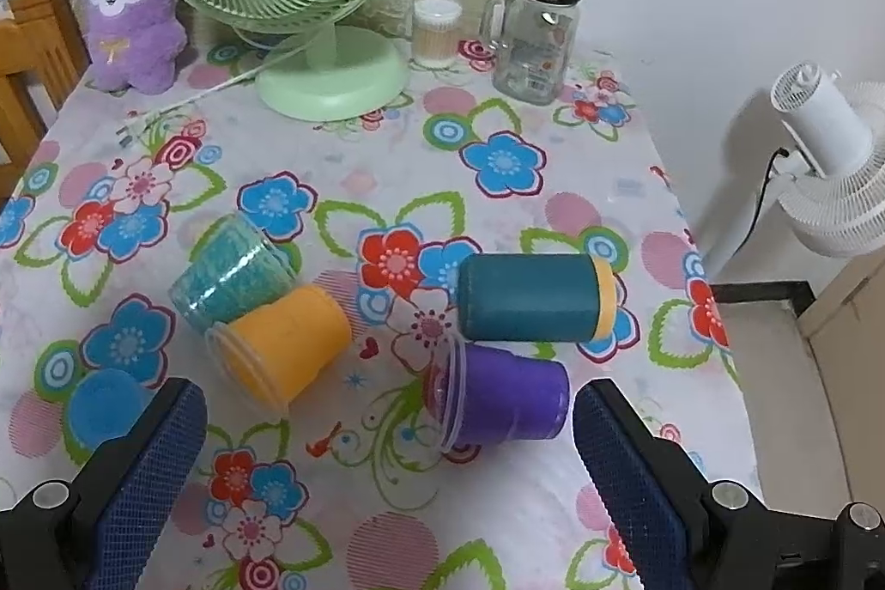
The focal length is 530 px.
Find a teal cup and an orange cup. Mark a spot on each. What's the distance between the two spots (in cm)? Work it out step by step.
Teal cup: pixel (237, 273), depth ~ 35.6 cm
Orange cup: pixel (275, 347), depth ~ 31.7 cm
Gap across the image ~ 5.5 cm
Depth gap = 35.6 - 31.7 = 3.9 cm
Total distance = sqrt(gap across the image**2 + depth gap**2) = sqrt(5.5**2 + 3.9**2) = 6.7 cm
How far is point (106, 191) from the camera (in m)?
0.487
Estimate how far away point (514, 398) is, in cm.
29.8
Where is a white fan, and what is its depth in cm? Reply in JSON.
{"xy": [833, 219], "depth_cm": 53.5}
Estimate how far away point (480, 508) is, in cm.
31.3
